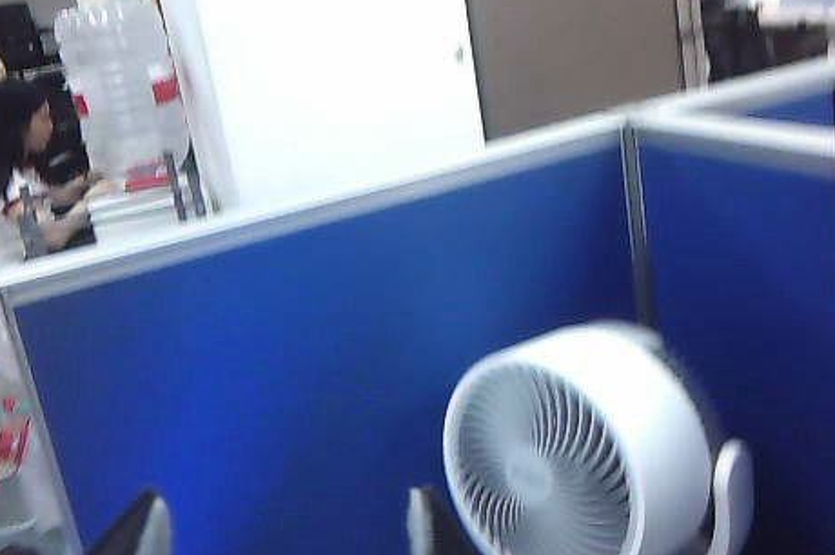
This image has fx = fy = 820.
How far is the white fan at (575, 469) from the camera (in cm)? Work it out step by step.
True span ≈ 23.6 cm
Edge pixels: (445, 469), (750, 469)
Span in pixels = 750 − 445 = 305 px
Distance = focal length × true span / span in pixels = 820 × 23.6 / 305 = 63.4 cm
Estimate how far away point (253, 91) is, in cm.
169.5
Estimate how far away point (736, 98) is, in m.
0.800
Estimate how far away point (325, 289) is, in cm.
70.1
